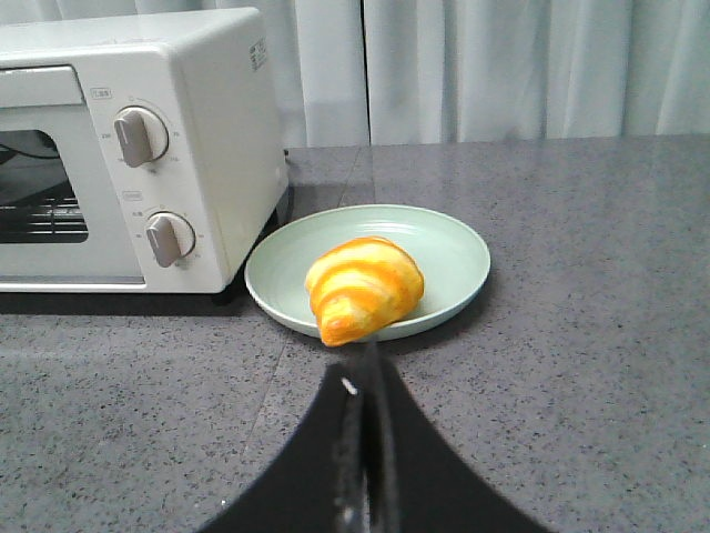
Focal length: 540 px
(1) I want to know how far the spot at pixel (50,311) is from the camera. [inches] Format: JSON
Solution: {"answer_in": 18.1}
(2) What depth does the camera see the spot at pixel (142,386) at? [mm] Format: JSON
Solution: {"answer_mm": 371}
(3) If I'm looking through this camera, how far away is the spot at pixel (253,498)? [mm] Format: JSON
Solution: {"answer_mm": 68}
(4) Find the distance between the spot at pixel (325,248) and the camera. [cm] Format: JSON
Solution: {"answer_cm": 50.2}
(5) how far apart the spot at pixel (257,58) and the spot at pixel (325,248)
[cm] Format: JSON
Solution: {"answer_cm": 17.8}
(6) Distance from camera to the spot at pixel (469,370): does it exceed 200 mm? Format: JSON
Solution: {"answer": true}
